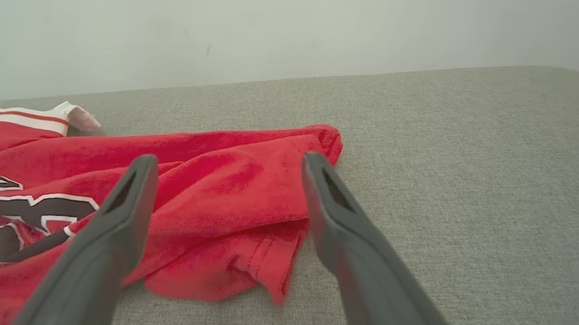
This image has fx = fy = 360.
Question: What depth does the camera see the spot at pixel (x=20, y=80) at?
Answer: 25.3 inches

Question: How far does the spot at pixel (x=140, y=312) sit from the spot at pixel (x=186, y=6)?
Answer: 21.0 inches

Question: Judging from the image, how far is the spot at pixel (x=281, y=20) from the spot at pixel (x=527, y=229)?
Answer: 19.2 inches

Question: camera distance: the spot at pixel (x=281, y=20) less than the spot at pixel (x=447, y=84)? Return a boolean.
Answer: false

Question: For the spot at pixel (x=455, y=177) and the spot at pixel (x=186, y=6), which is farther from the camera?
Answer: the spot at pixel (x=186, y=6)

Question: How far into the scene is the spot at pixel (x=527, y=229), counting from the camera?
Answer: 9.1 inches

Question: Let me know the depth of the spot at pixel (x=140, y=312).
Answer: 7.5 inches

